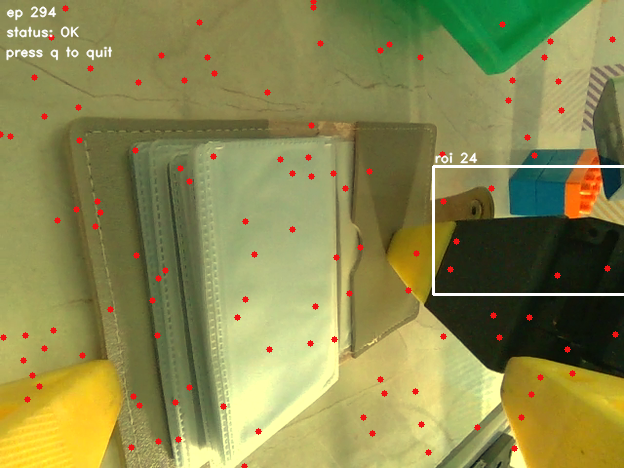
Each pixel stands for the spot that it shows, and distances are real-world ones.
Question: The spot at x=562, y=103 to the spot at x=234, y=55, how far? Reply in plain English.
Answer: Roughly 0.406 m in a straight line.

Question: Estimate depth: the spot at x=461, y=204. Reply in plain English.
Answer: I'd say 0.182 m.

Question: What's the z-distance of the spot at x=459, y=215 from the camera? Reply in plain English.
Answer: Somewhere near 0.184 m.

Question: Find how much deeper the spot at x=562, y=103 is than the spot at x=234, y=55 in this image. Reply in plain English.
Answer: The gap is 0.277 m.

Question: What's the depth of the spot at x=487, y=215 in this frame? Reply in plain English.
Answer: The depth is 0.178 m.

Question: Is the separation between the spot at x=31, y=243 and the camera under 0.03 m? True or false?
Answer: false

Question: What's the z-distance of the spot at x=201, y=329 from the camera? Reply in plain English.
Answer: Depth: 0.104 m.

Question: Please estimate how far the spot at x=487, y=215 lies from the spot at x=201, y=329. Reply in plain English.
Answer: Close to 0.139 m.

